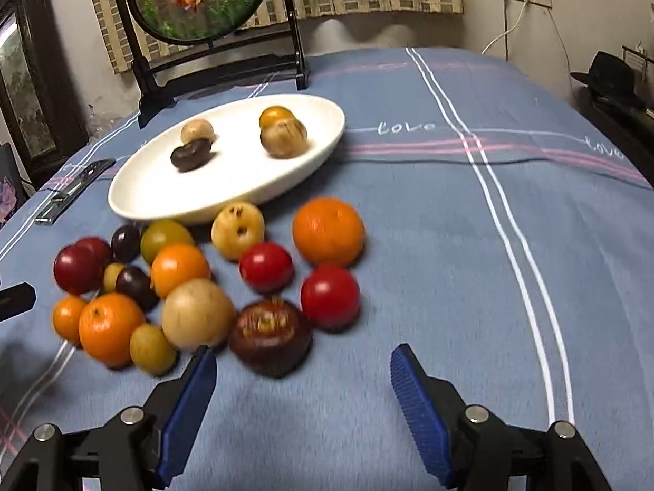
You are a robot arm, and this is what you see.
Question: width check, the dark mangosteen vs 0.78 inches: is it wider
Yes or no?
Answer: yes

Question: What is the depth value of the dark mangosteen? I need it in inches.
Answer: 5.9

